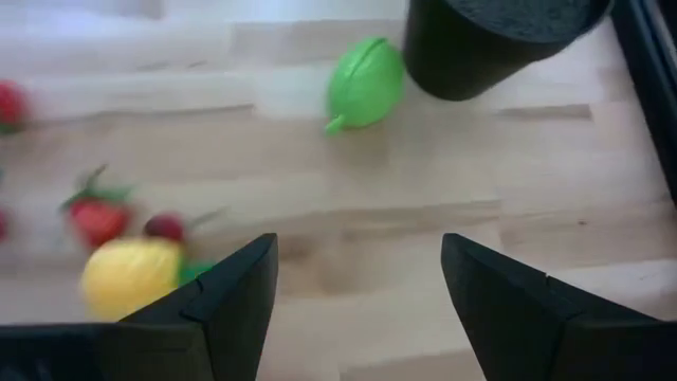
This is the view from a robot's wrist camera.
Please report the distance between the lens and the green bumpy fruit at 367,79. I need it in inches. About 9.0 inches
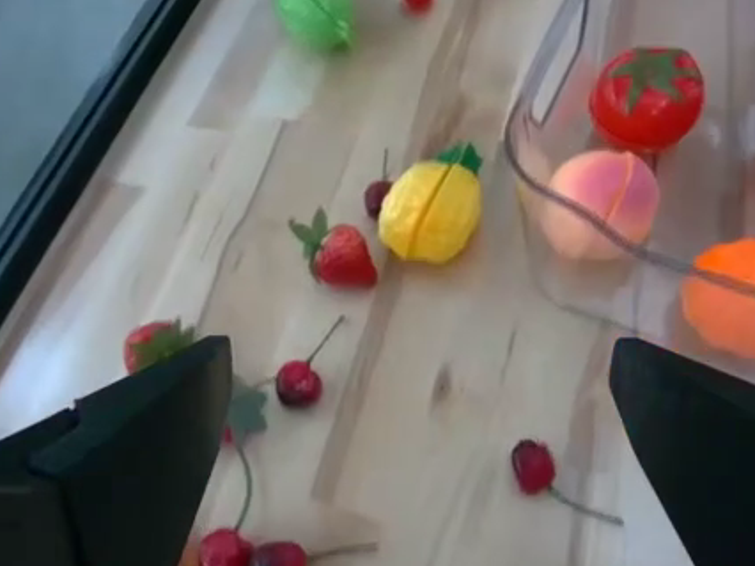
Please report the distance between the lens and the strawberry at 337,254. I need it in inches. About 11.8 inches
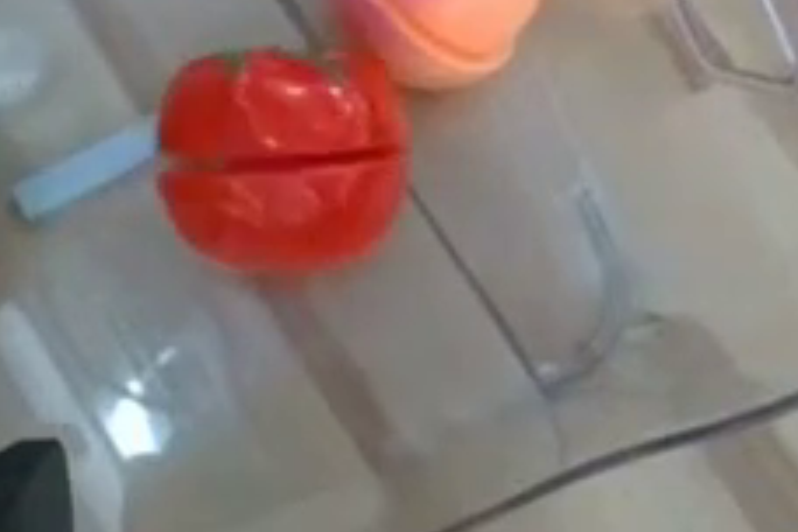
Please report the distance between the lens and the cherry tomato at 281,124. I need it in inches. About 9.0 inches
